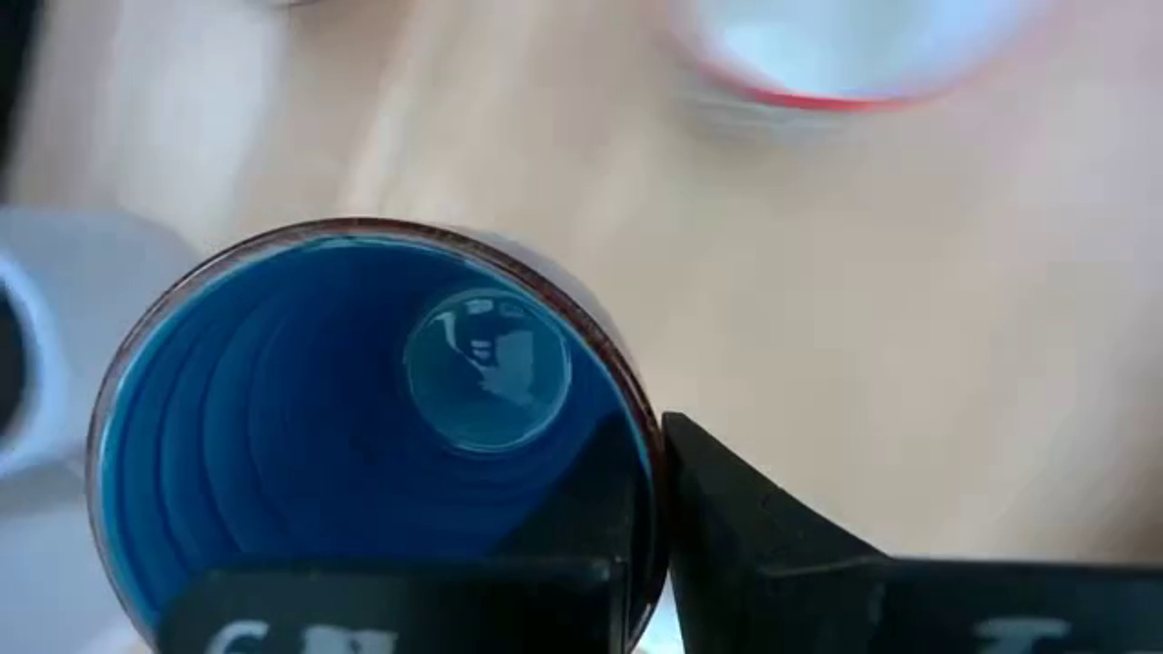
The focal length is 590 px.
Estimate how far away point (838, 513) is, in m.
0.252
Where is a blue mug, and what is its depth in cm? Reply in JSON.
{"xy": [366, 384], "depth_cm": 14.6}
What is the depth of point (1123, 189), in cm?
21.9
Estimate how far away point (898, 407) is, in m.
0.242
